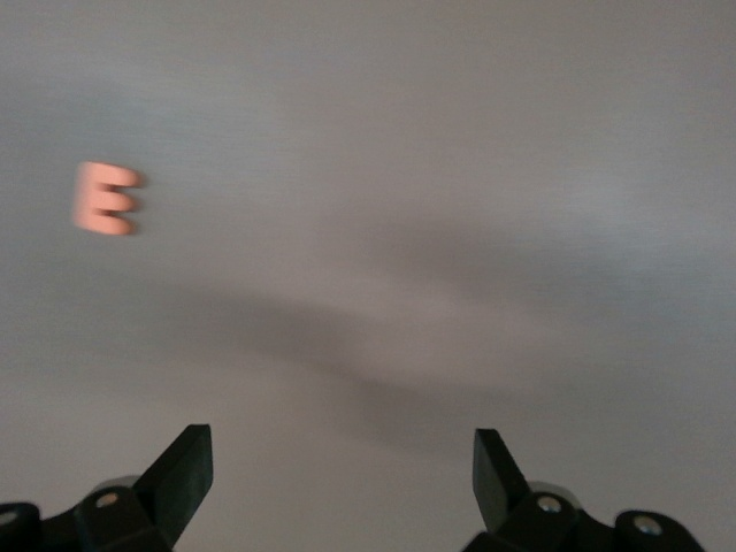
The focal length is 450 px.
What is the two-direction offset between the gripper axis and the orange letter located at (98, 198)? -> 11.9 centimetres to the left; 9.7 centimetres up
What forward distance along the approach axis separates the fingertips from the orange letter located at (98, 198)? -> 5.4 centimetres
